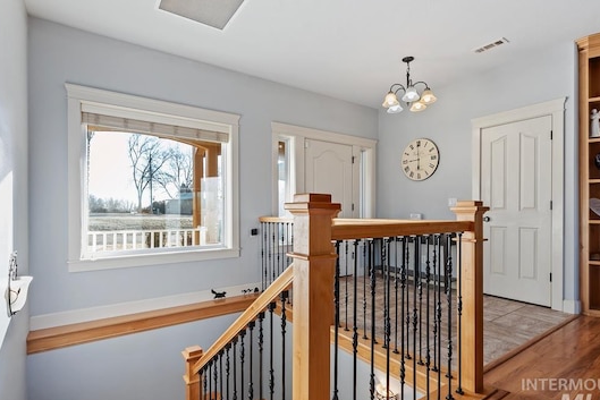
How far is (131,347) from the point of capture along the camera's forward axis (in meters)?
3.16

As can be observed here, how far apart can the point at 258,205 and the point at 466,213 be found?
8.93 feet

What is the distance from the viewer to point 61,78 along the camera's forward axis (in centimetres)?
300

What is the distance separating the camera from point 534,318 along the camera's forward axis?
309 cm

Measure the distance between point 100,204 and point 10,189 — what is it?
3.72ft

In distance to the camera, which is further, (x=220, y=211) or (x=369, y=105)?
(x=369, y=105)

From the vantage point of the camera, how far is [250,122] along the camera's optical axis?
4.09 m

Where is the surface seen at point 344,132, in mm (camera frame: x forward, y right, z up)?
(4996, 665, 1024)

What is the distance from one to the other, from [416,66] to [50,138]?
3823 mm

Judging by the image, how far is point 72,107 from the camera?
3.03m

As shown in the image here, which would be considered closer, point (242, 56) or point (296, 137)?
point (242, 56)

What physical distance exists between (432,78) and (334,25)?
181 centimetres

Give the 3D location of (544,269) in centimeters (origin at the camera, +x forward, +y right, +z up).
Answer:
(344, 255, -72)

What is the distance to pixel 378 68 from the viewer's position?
12.8 feet

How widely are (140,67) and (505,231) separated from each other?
4362mm

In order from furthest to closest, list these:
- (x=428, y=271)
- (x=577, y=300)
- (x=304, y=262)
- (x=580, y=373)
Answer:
(x=577, y=300)
(x=580, y=373)
(x=428, y=271)
(x=304, y=262)

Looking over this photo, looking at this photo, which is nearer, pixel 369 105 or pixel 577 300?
pixel 577 300

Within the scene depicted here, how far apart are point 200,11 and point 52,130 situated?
169 cm

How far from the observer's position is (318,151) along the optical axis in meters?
4.71

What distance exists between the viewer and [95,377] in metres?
3.01

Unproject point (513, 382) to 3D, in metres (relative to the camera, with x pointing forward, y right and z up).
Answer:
(1.96, 1.27, -1.09)

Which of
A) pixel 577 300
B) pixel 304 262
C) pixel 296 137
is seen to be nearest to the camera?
pixel 304 262

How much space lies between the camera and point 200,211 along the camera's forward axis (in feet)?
12.6
